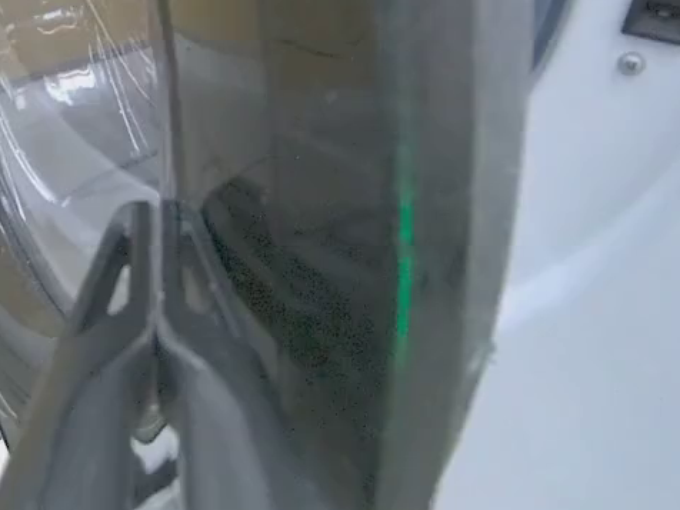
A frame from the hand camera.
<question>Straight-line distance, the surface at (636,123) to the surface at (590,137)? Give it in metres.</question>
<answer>Roughly 0.018 metres.</answer>
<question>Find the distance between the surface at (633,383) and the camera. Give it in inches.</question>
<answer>Roughly 14.6 inches from the viewpoint.</answer>
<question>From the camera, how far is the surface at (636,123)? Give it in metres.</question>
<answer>The surface at (636,123) sits about 0.320 metres away.</answer>
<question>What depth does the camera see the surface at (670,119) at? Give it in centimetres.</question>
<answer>Roughly 31.3 centimetres from the viewpoint.</answer>
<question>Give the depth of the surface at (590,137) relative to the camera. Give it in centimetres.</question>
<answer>The surface at (590,137) sits about 33.1 centimetres away.</answer>
